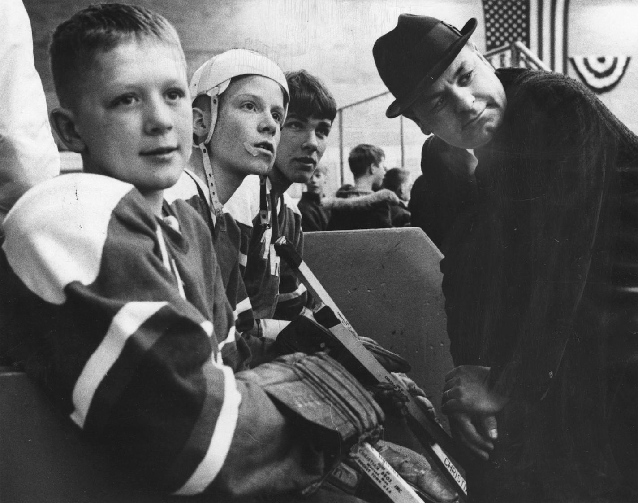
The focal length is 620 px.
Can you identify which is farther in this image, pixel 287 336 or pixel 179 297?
pixel 287 336

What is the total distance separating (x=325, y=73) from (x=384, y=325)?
927 mm

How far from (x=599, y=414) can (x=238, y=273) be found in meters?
0.91

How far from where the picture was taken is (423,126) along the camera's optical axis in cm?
143

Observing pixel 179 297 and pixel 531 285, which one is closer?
pixel 179 297

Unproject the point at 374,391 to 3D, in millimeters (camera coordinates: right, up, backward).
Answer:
(109, -274, -1227)

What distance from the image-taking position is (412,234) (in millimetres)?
2031

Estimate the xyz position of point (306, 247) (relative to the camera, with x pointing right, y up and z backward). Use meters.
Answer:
(-0.04, 0.01, -2.03)

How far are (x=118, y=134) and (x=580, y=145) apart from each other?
3.12 ft

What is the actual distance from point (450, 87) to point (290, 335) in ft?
2.11

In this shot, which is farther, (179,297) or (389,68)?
(389,68)

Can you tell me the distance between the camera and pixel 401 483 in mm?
1077

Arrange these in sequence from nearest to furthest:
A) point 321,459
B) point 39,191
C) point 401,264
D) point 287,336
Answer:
point 39,191, point 321,459, point 287,336, point 401,264

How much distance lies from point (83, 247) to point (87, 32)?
32 cm

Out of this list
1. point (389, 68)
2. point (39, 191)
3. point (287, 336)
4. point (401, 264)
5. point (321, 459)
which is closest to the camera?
point (39, 191)

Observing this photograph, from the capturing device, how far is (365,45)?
4.63ft

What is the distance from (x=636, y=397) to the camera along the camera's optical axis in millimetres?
1436

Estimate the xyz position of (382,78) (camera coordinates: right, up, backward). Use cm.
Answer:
(15, 40, -144)

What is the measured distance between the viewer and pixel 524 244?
1.42m

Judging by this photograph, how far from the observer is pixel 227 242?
1376mm

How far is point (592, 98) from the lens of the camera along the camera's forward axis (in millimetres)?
1343

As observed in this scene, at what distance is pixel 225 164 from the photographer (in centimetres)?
134

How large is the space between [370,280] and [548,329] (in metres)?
0.80
